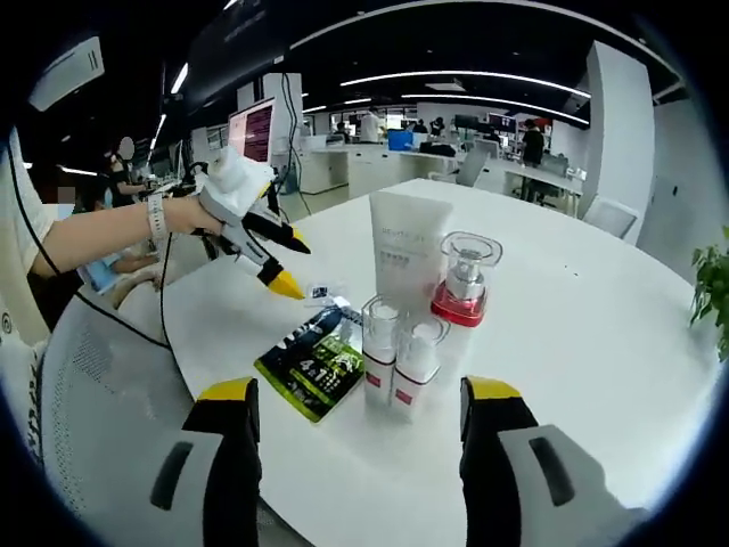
**Question:** Quick one: depth of the red-based pump jar at [464, 283]? Measure in cm. Digits only.
**Answer:** 14.1

**Question:** depth of the tall white tube at [408, 256]
Measure in cm. Digits only.
**Answer:** 16.1

**Question:** Depth to point [214, 275], please. Measure in cm. Digits only.
**Answer:** 43.7

**Question:** Taking point [404, 288] as the reference, how far behind it is point [330, 182] in depth? Measure in cm. Digits only.
**Answer:** 339.8

